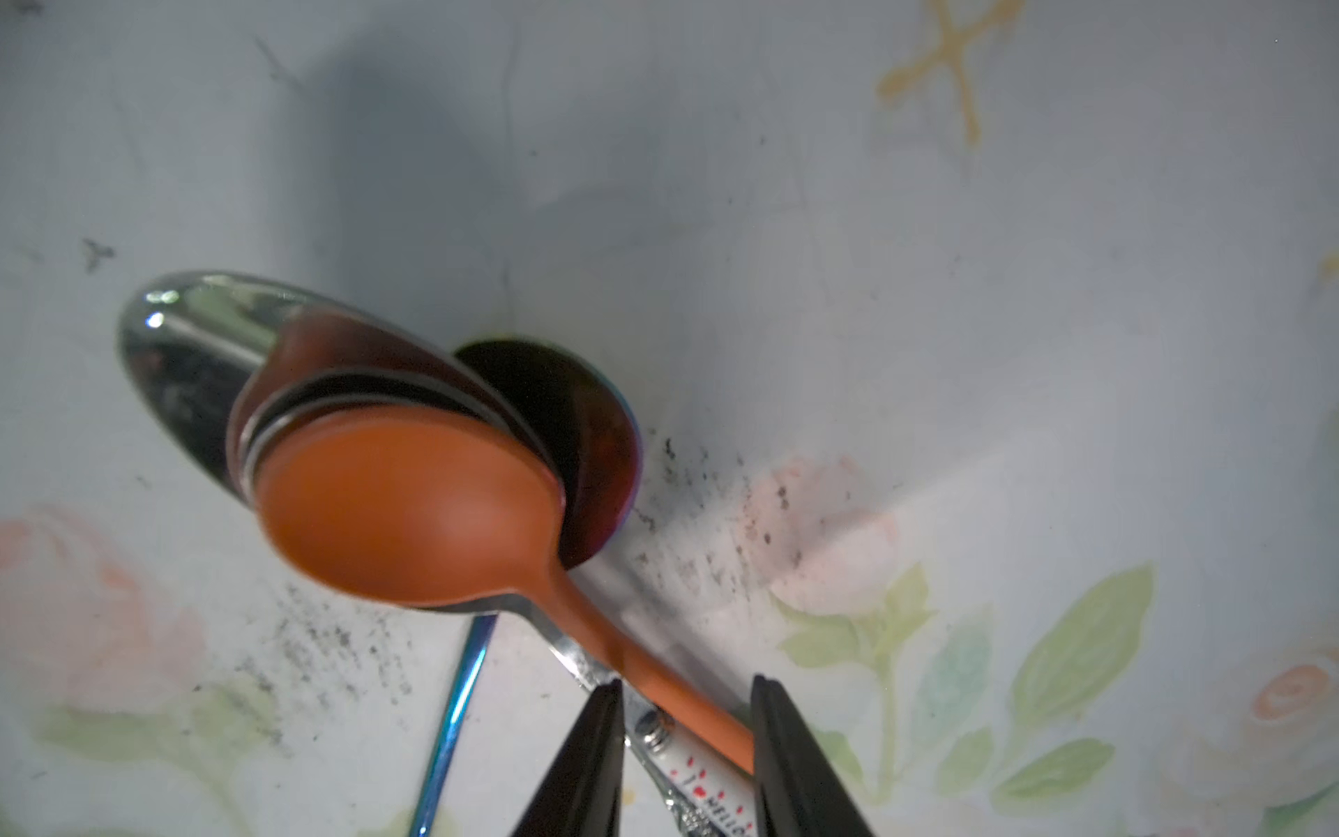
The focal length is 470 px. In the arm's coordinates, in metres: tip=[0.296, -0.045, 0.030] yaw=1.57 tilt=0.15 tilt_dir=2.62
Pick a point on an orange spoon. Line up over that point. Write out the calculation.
Orange spoon: at (415, 486)
Spot straight below the gripper: (667, 628)
Error right in the image ~ -0.039 m
Error up in the image ~ 0.049 m
Image right, in the arm's axes = (cos(yaw), sin(yaw)) = (cos(1.57), sin(1.57)) = (0.001, 1.000)
Image up, in the arm's axes = (-sin(yaw), cos(yaw)) = (-1.000, 0.001)
Move = error right * image right + error up * image up = -0.039 * (0.001, 1.000) + 0.049 * (-1.000, 0.001) = (-0.049, -0.039) m
Goal = tip + move = (0.296, -0.045) + (-0.049, -0.039) = (0.247, -0.084) m
Distance to move = sqrt((-0.049)**2 + (-0.039)**2) = 0.063 m
Lined up before the move (within 0.02 m)? 0.063 >= 0.02, so no
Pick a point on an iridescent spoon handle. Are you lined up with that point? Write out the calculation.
Iridescent spoon handle: at (481, 629)
Spot straight below the gripper: (667, 628)
Error right in the image ~ -0.043 m
Error up in the image ~ 0.003 m
Image right, in the arm's axes = (cos(yaw), sin(yaw)) = (cos(1.57), sin(1.57)) = (0.001, 1.000)
Image up, in the arm's axes = (-sin(yaw), cos(yaw)) = (-1.000, 0.001)
Move = error right * image right + error up * image up = -0.043 * (0.001, 1.000) + 0.003 * (-1.000, 0.001) = (-0.003, -0.043) m
Goal = tip + move = (0.296, -0.045) + (-0.003, -0.043) = (0.293, -0.088) m
Distance to move = sqrt((-0.003)**2 + (-0.043)**2) = 0.043 m
Lined up (within 0.02 m)? 0.043 >= 0.02, so no
